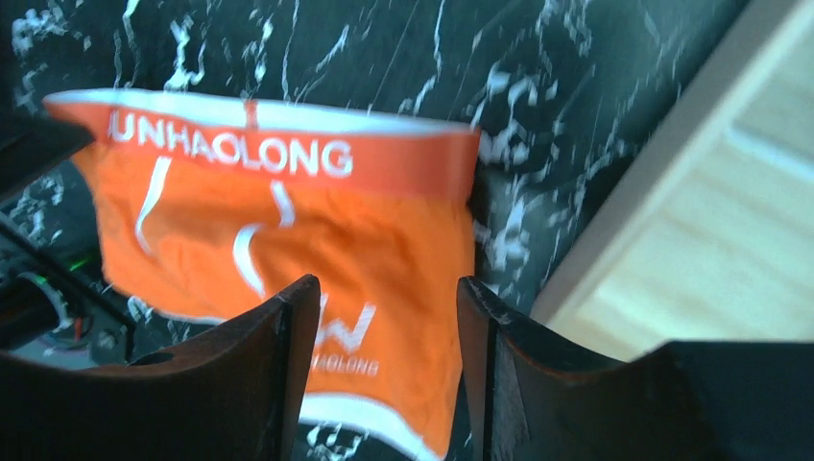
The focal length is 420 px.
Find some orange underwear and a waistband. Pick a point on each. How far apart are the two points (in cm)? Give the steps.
Orange underwear: at (255, 192), depth ≈ 25.0 cm
Waistband: at (292, 143), depth ≈ 23.0 cm
Gap in the image plane ≈ 3.7 cm
Depth gap = 25.0 - 23.0 = 2.0 cm
Straight-line distance = sqrt(gap in the image plane^2 + depth gap^2) = sqrt(3.7^2 + 2.0^2) = 4.2 cm
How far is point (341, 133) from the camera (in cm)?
22.0
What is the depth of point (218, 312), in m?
0.264
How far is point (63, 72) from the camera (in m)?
0.291
